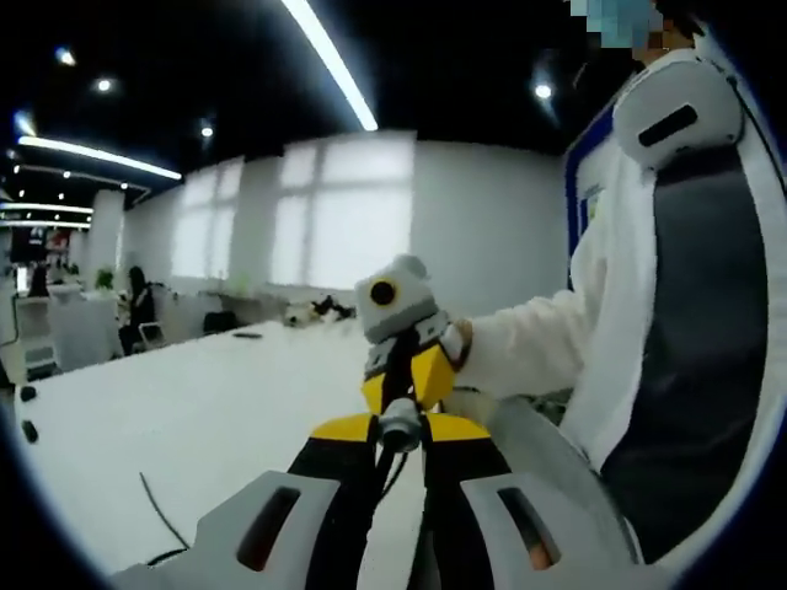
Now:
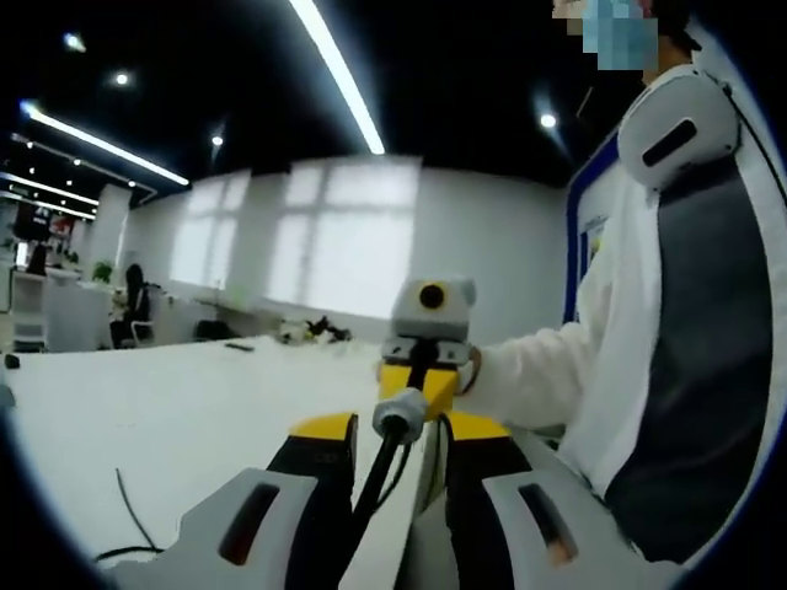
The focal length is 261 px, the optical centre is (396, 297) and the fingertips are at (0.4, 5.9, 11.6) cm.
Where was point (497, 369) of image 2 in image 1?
[489, 340]
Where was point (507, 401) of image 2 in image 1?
[504, 372]
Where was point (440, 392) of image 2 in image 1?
[430, 374]
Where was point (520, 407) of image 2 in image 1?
[519, 378]
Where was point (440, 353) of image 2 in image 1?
[421, 335]
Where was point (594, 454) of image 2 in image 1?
[591, 430]
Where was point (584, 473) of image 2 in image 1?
[583, 447]
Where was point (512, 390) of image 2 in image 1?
[507, 361]
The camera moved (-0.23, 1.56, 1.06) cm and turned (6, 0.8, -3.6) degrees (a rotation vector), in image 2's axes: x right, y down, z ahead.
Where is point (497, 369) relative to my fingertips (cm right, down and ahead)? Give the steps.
In image 1: (489, 340)
Lens distortion: too large to triangulate
Depth ~ 30.7 cm
Right of the camera ~ 12.9 cm
Down from the camera ~ 9.2 cm
From the fingertips = (right, down, depth) - fingertips = (12.9, 9.2, 30.7) - (0.4, 5.9, 11.6) = (12.5, 3.3, 19.1) cm
If I closed now, would that point be between the fingertips? no
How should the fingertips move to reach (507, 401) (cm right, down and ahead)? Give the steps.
In image 1: (504, 372)
Lens distortion: too large to triangulate
Depth ~ 30.4 cm
Right of the camera ~ 14.6 cm
Down from the camera ~ 13.8 cm
From the fingertips = (right, down, depth) - fingertips = (14.6, 13.8, 30.4) - (0.4, 5.9, 11.6) = (14.2, 7.9, 18.8) cm
If I closed now, would that point be between the fingertips? no
